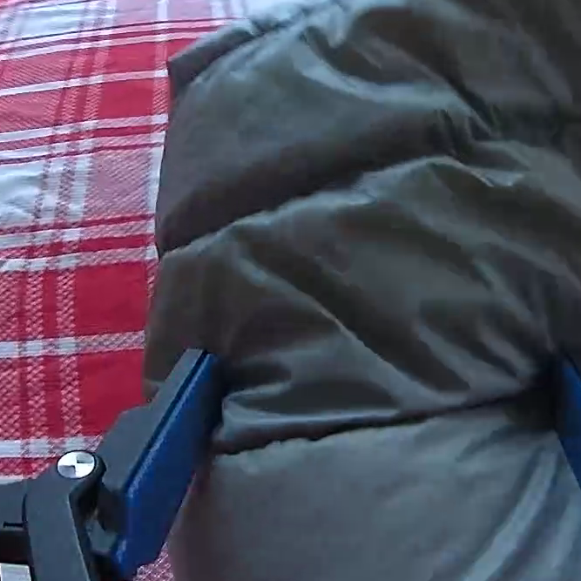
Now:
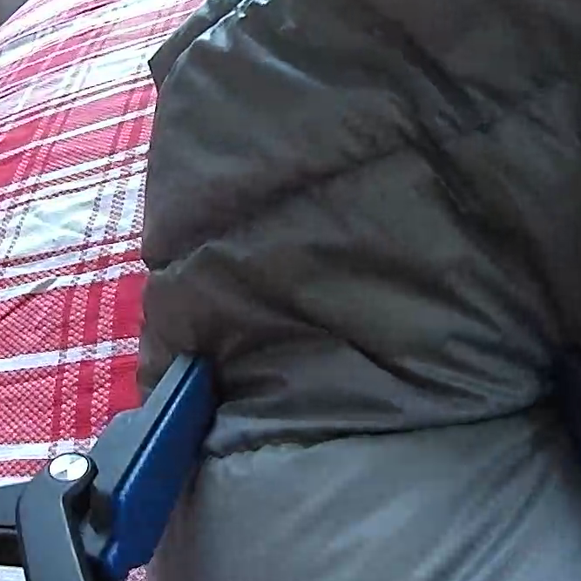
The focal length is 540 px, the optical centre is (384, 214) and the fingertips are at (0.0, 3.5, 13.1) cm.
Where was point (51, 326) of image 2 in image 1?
[6, 314]
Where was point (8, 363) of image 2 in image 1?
out of view
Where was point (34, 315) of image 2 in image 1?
out of view
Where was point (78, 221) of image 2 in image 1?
[25, 198]
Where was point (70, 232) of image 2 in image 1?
[17, 209]
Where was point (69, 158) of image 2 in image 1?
[9, 120]
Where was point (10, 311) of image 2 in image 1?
out of view
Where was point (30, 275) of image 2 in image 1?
out of view
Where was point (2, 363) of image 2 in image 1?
out of view
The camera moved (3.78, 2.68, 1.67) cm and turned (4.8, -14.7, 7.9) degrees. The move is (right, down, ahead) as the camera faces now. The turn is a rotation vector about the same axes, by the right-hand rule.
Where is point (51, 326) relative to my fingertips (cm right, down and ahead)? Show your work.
In image 1: (6, 314)
Lens distortion: too large to triangulate
Estimated depth ≈ 17.5 cm
Right of the camera ≈ -12.8 cm
Down from the camera ≈ 4.3 cm
Offset = (right, down, depth) - fingertips = (-12.8, 4.3, 17.5) - (0.0, 3.5, 13.1) = (-12.8, 0.8, 4.4) cm
Would closing now pinch that exact spot? no
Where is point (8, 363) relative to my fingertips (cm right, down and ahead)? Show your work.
In image 1: out of view, so can't triangulate
Estimated depth ≈ 16.3 cm
Right of the camera ≈ -14.4 cm
Down from the camera ≈ 5.7 cm
Offset = (right, down, depth) - fingertips = (-14.4, 5.7, 16.3) - (0.0, 3.5, 13.1) = (-14.4, 2.2, 3.2) cm
Would closing now pinch that exact spot? no
